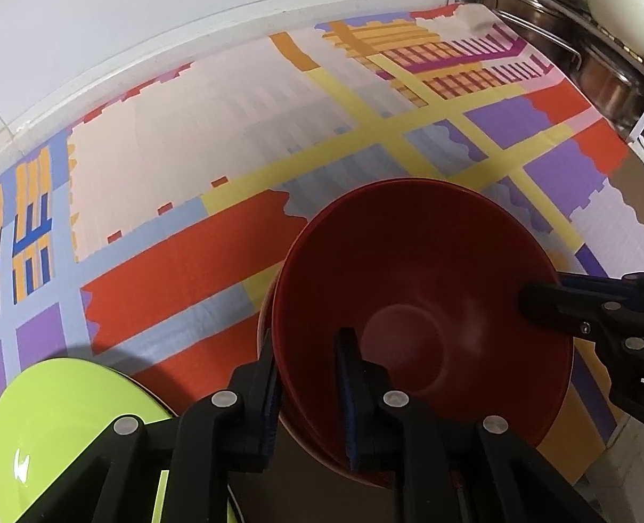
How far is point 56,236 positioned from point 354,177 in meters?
0.274

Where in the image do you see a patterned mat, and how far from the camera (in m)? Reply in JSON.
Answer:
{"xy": [220, 148], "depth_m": 0.267}

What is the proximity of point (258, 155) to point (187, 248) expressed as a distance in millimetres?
100

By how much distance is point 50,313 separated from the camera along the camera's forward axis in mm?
195

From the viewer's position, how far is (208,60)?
32.4cm

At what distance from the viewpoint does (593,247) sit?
0.738 ft

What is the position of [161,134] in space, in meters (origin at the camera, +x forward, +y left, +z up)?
(0.276, 0.158, 0.125)

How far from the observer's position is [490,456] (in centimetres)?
5.6

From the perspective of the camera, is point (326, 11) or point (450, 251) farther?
point (326, 11)

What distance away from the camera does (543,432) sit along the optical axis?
0.298 ft

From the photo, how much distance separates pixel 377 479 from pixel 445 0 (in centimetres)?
66.5

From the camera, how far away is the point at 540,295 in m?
0.113

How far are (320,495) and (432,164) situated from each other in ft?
0.848

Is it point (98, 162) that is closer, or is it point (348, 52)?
point (98, 162)

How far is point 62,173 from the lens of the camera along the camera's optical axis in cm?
26.0

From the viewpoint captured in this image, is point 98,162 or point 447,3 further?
point 447,3

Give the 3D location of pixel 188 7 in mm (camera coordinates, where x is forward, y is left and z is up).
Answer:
(275, 155, 298)

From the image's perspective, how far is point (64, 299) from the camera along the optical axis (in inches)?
7.95
